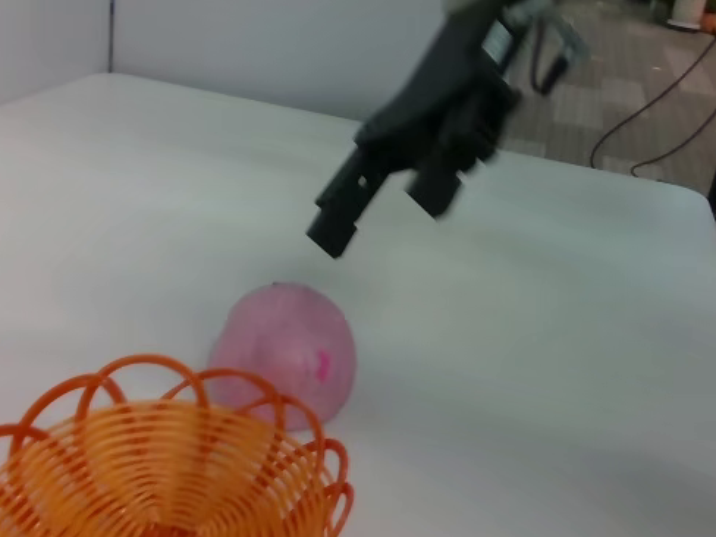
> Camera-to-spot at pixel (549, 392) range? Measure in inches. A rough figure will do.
It's about 17 inches away.
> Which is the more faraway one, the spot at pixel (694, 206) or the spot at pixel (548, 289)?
The spot at pixel (694, 206) is further away.
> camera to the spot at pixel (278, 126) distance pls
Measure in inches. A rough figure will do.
31 inches from the camera.
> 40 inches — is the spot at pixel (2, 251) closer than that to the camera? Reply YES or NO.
YES.
